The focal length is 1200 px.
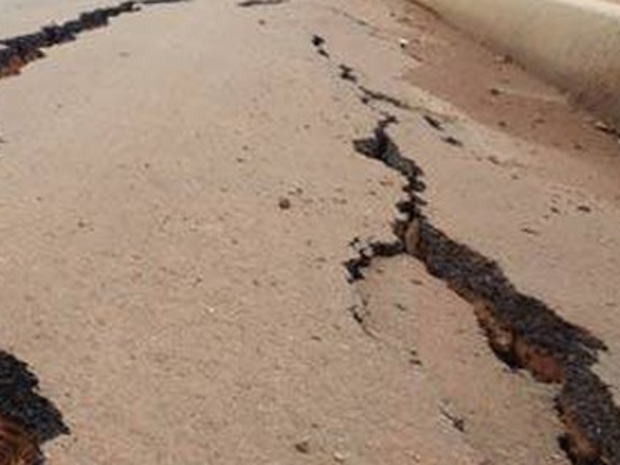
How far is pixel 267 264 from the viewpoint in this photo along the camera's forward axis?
312 centimetres

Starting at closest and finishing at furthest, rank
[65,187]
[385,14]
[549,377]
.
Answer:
[549,377] < [65,187] < [385,14]

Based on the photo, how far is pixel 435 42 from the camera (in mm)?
9966

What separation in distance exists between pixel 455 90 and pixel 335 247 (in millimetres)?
3986

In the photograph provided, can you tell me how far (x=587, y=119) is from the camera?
21.5ft

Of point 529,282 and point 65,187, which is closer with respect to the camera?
point 529,282

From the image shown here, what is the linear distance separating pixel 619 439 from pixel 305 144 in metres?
2.56

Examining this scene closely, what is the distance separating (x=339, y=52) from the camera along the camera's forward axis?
8.01 metres

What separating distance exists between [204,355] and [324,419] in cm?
37

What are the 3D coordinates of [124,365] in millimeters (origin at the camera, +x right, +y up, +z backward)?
(-371, -266, -2387)

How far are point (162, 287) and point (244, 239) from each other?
49 cm

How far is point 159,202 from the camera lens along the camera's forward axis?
12.0ft

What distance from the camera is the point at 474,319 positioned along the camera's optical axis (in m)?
2.97

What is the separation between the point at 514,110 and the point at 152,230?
376cm

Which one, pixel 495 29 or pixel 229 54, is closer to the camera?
pixel 229 54

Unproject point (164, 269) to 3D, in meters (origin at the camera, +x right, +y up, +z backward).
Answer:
(-0.37, -0.09, -3.03)

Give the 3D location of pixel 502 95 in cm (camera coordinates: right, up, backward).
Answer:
(115, 82, -726)

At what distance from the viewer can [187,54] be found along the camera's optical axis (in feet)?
22.8

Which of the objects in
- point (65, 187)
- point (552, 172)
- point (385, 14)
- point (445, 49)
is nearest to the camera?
point (65, 187)

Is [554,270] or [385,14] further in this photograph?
[385,14]

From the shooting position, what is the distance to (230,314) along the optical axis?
8.98 feet

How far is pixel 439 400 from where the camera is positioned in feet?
7.75

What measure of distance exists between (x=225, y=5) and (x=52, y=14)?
8.45ft
